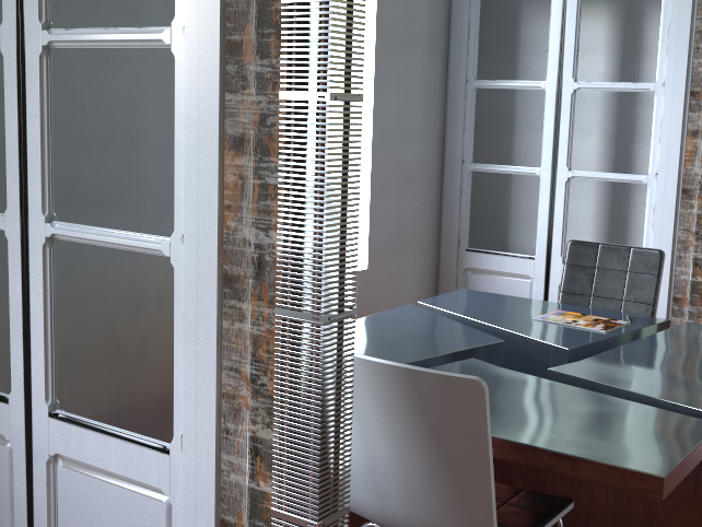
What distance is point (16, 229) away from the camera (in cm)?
230

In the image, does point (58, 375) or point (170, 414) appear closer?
point (170, 414)

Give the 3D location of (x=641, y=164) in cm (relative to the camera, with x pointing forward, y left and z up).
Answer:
(491, -148, 51)

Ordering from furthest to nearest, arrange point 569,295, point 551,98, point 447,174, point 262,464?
point 447,174, point 551,98, point 569,295, point 262,464

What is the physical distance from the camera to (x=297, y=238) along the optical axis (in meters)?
1.76

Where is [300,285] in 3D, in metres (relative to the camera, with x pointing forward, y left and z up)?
(1.77, 0.09, -0.04)

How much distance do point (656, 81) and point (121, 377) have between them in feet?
10.5

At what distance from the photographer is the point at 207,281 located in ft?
6.40

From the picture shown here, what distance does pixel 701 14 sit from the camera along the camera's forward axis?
170 inches

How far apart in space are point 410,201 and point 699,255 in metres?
1.43

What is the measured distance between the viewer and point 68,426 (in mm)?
2274

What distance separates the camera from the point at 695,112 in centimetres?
437

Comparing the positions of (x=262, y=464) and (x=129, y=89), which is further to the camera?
(x=129, y=89)

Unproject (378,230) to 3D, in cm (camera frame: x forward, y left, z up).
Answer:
(473, -14, 16)

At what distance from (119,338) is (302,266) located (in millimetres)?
591

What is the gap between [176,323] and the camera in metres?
2.03

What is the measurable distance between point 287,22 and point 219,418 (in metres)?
0.81

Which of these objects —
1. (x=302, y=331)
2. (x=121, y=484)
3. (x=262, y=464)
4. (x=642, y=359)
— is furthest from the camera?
(x=642, y=359)

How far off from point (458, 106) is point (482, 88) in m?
0.16

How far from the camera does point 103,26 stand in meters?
2.07

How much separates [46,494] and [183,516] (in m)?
0.47

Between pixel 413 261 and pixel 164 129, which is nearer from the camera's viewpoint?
pixel 164 129

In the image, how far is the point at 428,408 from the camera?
6.90 feet
